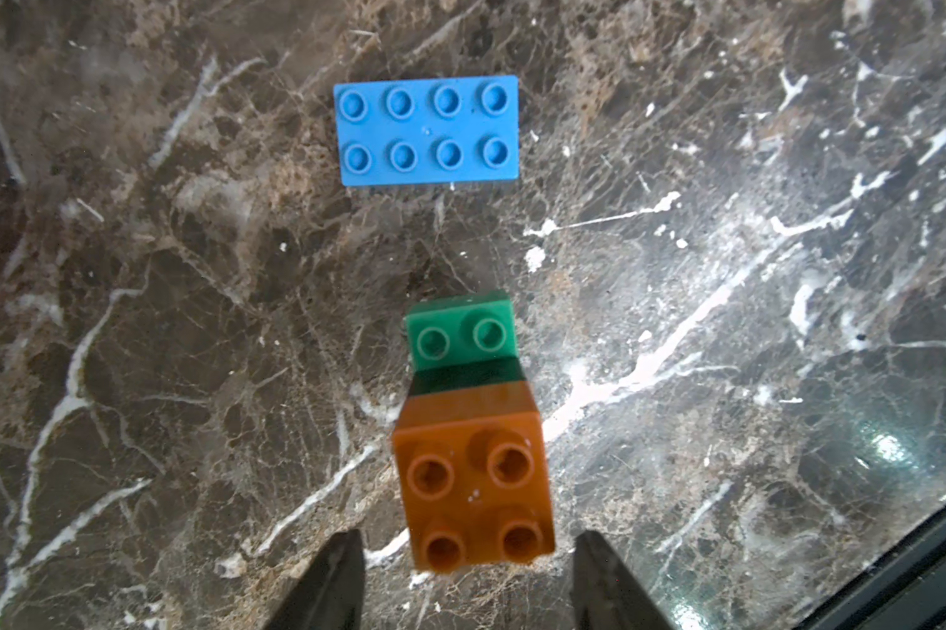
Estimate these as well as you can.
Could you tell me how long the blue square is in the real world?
6.3cm
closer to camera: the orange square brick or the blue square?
the orange square brick
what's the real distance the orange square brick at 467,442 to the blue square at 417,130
10.6cm
